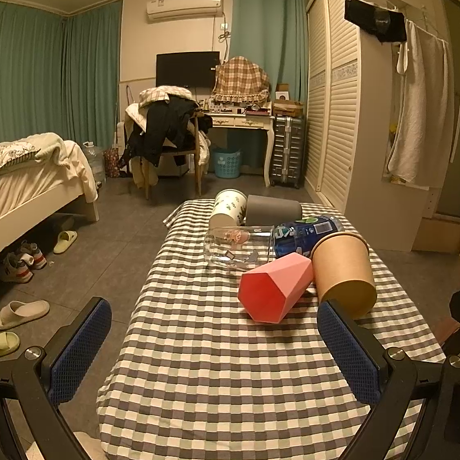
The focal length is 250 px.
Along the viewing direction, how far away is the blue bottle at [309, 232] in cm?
35.5 cm.
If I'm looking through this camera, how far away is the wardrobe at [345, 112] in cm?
139.0 cm.
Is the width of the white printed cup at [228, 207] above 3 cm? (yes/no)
Yes.
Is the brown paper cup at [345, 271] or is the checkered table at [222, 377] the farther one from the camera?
The brown paper cup.
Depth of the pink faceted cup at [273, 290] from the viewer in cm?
25.6 cm.
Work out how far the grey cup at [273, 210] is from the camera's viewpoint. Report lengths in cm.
44.4 cm.
